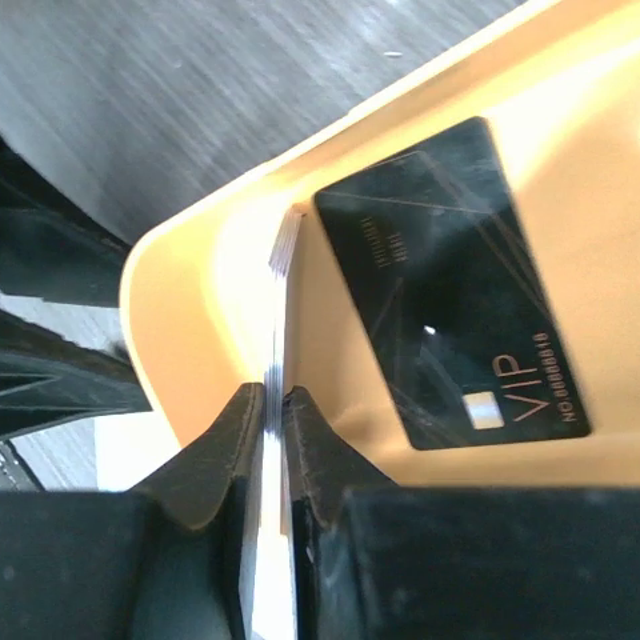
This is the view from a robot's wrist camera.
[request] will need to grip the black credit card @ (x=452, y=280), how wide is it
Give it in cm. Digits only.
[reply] 5.1
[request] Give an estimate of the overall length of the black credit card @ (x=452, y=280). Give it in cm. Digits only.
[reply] 8.4
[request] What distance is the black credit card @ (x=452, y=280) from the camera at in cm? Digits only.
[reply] 15.4
